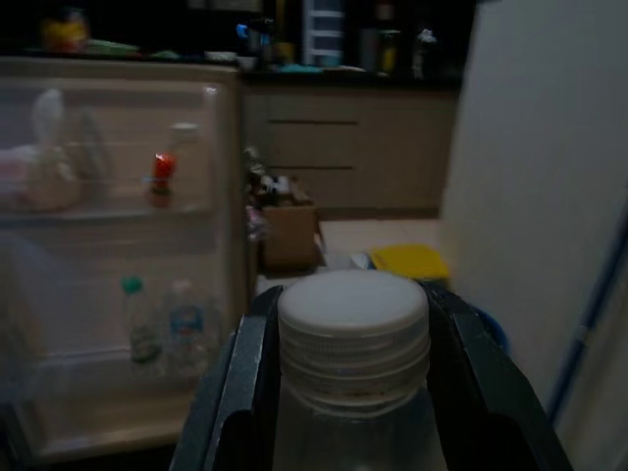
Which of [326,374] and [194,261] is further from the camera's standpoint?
[194,261]

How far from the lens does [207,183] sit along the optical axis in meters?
0.61

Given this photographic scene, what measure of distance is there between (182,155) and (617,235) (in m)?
0.67

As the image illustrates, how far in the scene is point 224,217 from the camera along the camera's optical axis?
0.66m

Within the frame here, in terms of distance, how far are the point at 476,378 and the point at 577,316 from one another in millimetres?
783

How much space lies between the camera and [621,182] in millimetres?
612

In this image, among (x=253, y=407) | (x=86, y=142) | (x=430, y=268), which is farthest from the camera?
(x=430, y=268)

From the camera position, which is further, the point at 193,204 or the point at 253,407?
the point at 193,204

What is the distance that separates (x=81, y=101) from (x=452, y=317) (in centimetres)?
65.1

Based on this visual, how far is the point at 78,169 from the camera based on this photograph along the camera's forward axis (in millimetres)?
579

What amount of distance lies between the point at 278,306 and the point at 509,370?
1.87 inches

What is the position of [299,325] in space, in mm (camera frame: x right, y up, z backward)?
(-3, -18, -78)

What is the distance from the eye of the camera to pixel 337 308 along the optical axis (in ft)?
0.27

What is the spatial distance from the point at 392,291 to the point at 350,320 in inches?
0.64

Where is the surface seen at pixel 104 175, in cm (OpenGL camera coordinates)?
(-32.5, 8.7, -61.5)

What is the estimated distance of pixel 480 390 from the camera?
0.07 m

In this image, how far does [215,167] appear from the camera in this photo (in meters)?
0.61

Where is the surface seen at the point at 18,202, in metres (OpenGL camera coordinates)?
(-0.395, 0.038, -0.528)

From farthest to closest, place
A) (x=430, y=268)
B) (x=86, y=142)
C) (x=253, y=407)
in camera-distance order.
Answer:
(x=430, y=268), (x=86, y=142), (x=253, y=407)

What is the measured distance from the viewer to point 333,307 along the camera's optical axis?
3.27 inches

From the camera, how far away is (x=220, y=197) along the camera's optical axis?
24.85 inches

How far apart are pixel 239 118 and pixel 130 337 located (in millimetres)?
403
